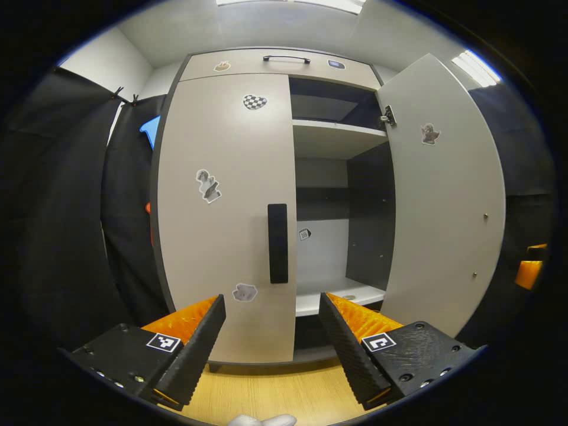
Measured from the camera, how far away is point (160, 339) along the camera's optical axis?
0.186 ft

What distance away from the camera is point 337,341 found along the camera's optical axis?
8.7cm

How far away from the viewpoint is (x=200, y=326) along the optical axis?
0.085 metres

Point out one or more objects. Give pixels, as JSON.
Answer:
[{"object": "black vertical handle", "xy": [277, 242]}, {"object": "grey double-door shoe cabinet", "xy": [278, 62]}]

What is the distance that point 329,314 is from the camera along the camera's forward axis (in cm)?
11.6

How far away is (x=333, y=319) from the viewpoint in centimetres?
10.5

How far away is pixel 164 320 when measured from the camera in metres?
0.081

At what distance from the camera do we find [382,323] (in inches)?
3.30

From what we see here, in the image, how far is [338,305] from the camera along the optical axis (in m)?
0.118

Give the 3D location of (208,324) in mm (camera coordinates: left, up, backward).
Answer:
(49, -82, -96)
